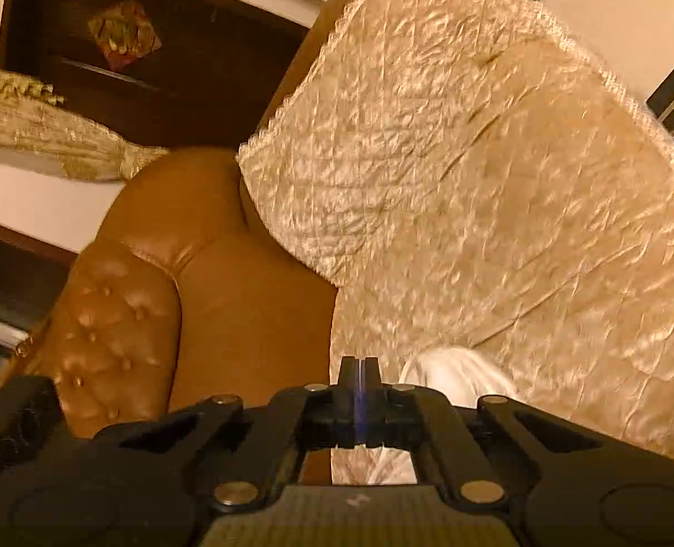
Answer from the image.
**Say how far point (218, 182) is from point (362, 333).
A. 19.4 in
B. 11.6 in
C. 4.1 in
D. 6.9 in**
A.

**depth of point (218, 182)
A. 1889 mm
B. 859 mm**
B.

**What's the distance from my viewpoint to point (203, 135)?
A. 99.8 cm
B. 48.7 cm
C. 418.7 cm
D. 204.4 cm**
D.

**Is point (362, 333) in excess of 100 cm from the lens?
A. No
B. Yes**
A.

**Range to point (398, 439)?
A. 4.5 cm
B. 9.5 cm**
B.

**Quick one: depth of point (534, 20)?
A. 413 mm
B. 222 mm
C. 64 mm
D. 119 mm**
A.

